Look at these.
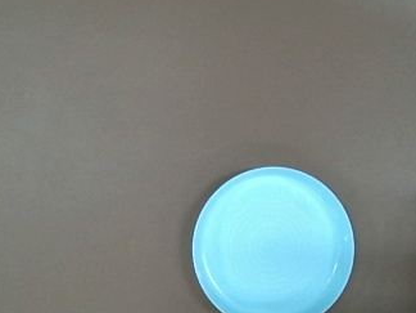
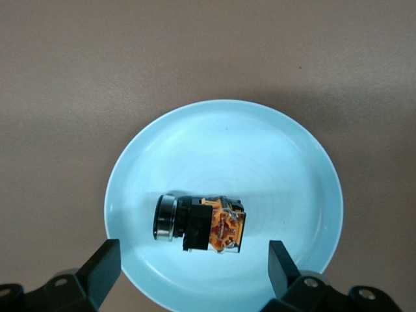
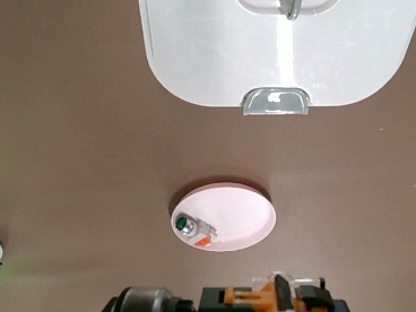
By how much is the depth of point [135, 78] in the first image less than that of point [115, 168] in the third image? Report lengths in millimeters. 112 mm
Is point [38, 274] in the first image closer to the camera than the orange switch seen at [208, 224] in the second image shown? no
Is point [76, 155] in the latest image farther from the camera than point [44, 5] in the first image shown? yes
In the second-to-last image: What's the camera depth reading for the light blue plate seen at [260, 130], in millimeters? 195 mm
